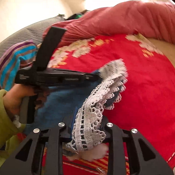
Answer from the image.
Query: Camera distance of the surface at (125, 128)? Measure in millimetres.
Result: 114
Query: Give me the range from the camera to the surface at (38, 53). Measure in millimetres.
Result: 103
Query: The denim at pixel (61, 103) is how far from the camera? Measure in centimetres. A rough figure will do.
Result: 20
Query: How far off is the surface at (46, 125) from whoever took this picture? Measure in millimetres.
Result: 163
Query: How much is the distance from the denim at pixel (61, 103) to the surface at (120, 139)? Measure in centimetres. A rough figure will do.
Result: 17
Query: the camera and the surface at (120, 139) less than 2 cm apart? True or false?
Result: False.
